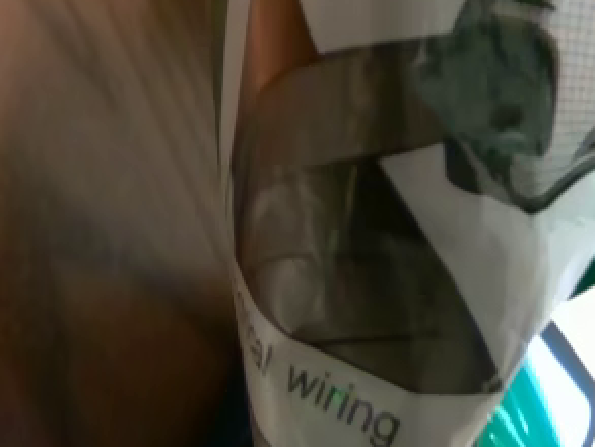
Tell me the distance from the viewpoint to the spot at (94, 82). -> About 17.7 centimeters
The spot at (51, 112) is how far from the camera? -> About 16.7 centimeters
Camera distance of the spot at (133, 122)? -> About 18.5 centimeters
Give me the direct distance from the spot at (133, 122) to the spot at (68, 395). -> About 7.4 centimeters
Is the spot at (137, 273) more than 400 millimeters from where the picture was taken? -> No
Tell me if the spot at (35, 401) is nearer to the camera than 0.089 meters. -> No
